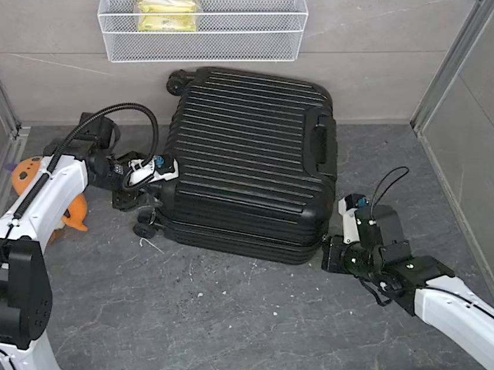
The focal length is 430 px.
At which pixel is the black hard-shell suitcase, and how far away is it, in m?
(252, 158), 0.886 m
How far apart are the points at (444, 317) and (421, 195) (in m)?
0.598
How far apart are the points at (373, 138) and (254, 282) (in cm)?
56.4
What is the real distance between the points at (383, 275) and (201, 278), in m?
0.412
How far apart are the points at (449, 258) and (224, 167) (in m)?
0.570
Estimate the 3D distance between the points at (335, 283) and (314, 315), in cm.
9.2
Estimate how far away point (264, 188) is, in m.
0.834
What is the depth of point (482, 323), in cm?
50.9
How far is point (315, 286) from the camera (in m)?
0.925
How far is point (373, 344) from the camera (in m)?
0.847
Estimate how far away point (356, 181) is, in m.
1.103
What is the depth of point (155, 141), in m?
0.732
